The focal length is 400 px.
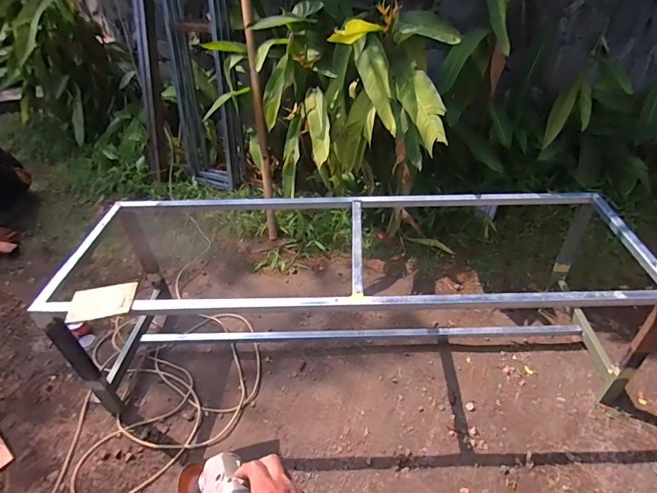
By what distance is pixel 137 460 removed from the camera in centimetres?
151.5

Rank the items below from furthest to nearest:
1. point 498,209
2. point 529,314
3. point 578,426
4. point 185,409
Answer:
point 498,209
point 529,314
point 185,409
point 578,426

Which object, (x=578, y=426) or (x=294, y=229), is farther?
(x=294, y=229)

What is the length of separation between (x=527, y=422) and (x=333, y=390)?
75.0 centimetres

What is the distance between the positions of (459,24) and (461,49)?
488 millimetres

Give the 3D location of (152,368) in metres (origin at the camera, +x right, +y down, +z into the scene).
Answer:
(-0.752, 0.526, 1.804)

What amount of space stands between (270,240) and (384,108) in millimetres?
1032

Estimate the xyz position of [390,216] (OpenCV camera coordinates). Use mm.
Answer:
(359, -172, 2288)

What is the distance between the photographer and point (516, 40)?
7.504 feet

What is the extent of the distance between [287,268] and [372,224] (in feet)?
1.781

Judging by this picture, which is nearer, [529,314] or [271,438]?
[271,438]

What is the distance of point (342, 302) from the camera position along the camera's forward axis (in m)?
1.232

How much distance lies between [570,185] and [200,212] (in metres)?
2.256

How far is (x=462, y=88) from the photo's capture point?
2162 millimetres

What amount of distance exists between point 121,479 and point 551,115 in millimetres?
2544

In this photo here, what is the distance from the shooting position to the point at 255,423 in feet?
5.145

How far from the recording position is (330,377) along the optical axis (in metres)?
1.686

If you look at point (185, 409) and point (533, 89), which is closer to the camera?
point (185, 409)

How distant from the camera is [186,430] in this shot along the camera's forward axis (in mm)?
1579

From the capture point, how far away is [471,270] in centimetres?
207.8

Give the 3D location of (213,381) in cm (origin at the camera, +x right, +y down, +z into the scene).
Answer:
(-47.8, 56.7, 173.9)

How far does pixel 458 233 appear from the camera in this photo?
2.322 meters

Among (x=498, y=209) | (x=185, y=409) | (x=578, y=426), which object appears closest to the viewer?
(x=578, y=426)
